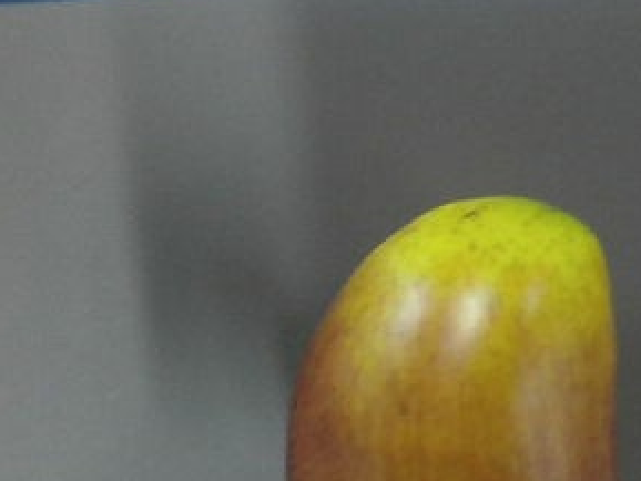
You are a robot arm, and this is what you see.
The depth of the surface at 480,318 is 0.17 metres.
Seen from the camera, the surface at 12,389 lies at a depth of 0.23 metres.
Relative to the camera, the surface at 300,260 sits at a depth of 0.22 metres.
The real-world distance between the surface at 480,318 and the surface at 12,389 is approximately 0.11 metres.
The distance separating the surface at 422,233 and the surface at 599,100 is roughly 0.05 metres.
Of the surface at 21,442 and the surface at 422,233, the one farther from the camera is the surface at 21,442.
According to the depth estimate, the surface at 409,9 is 0.21 metres from the camera.
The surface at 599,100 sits 0.20 metres from the camera.
